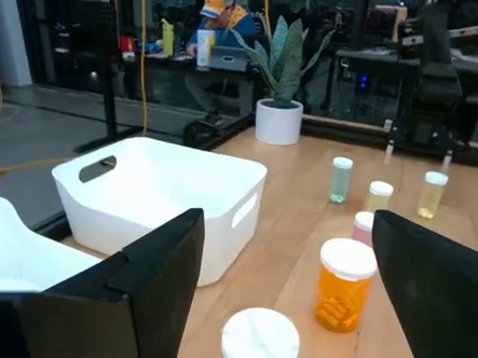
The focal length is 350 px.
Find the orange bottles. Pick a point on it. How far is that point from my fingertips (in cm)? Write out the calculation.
Where the fingertips would meet: pixel (290, 229), depth ~ 11.0 cm
Orange bottles: pixel (343, 283), depth ~ 26.3 cm
Forward = object depth - fingertip depth = 26.3 - 11.0 = 15.3 cm
Right of the fingertips ~ 5.5 cm
Down from the fingertips ~ 6.8 cm
Straight-line distance = sqrt(forward**2 + right**2 + down**2) = sqrt(15.3**2 + 5.5**2 + 6.8**2) = 17.6 cm
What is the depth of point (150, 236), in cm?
8.4
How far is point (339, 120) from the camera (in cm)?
90.1
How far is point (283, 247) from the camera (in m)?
0.387
